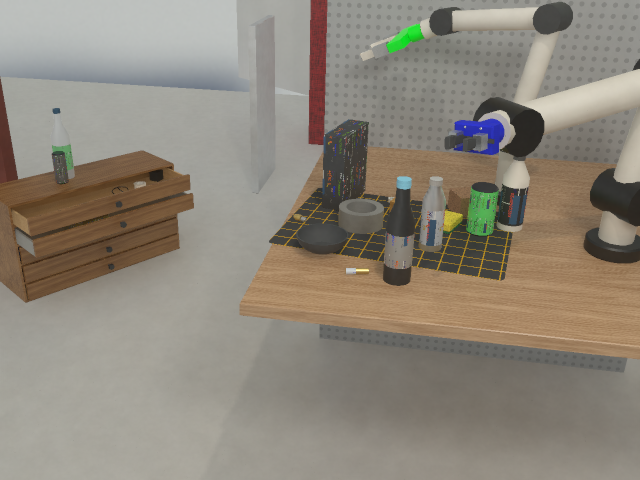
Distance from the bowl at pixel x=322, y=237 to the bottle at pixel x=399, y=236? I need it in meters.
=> 0.28 m
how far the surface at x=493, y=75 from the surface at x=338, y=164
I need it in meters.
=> 0.72 m
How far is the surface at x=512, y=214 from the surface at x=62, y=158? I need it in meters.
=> 1.98 m
